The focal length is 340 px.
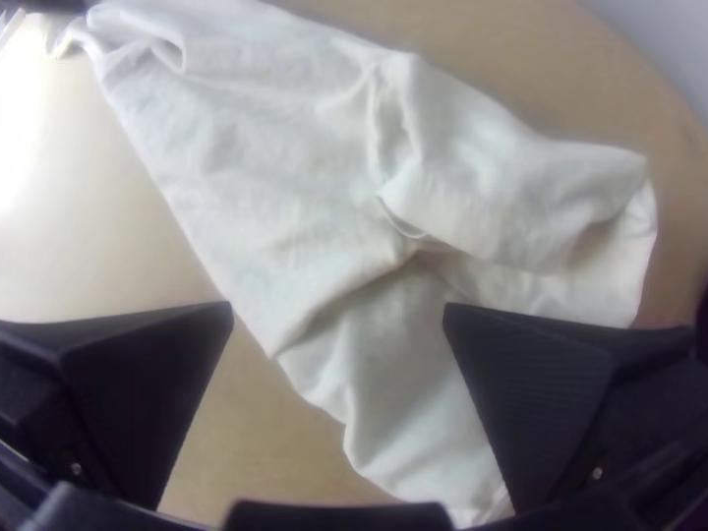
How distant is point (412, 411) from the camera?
136 mm

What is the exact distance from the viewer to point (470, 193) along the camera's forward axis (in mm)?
117

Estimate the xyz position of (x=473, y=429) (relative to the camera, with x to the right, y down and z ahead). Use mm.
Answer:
(49, 69, 122)

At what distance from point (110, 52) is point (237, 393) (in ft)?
0.875

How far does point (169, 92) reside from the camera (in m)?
0.171

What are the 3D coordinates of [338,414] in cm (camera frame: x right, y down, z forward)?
(-0.6, 6.7, 14.0)

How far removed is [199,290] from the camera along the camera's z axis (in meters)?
0.180

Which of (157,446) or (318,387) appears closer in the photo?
(157,446)

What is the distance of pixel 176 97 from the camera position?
171mm

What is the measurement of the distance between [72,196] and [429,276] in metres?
0.264

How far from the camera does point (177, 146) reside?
0.552 ft

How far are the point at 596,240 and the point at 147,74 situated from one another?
0.949 ft

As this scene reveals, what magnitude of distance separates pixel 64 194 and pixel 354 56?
246mm

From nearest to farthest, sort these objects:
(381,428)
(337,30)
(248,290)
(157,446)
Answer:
(157,446)
(381,428)
(248,290)
(337,30)

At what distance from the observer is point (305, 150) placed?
0.531 feet

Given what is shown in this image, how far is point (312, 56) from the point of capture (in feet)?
0.545

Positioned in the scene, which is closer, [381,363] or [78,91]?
[381,363]

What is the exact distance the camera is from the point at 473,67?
0.584 feet

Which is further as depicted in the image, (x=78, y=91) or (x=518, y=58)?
(x=78, y=91)

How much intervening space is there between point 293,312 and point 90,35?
309mm

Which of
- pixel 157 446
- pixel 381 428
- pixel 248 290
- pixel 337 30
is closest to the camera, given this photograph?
pixel 157 446

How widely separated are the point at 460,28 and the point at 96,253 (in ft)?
0.982

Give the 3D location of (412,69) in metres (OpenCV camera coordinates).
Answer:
(0.027, -0.085, 0.128)
